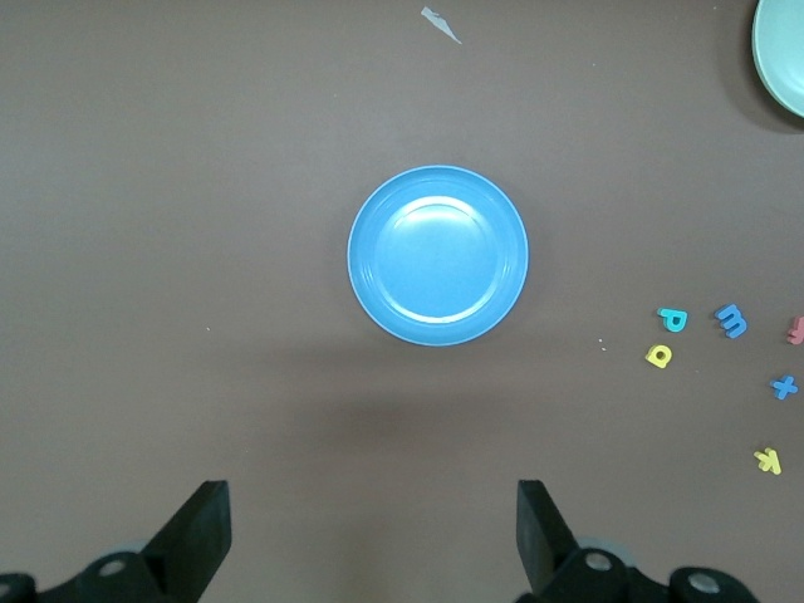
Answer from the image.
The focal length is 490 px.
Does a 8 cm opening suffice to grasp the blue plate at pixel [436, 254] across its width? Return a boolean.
False

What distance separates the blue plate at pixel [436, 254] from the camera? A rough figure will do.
55 cm or so.

